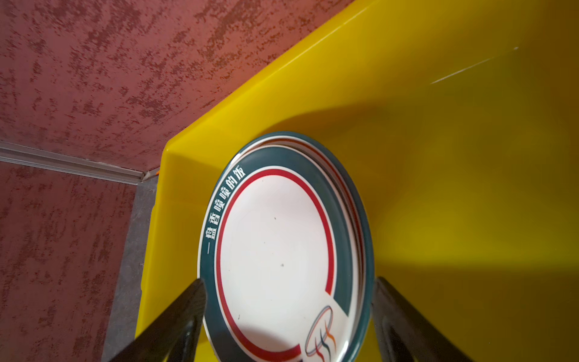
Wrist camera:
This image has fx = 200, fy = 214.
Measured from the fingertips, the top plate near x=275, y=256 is 0.08 metres away.
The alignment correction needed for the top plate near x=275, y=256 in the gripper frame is 0.01 metres to the left and 0.05 metres down.
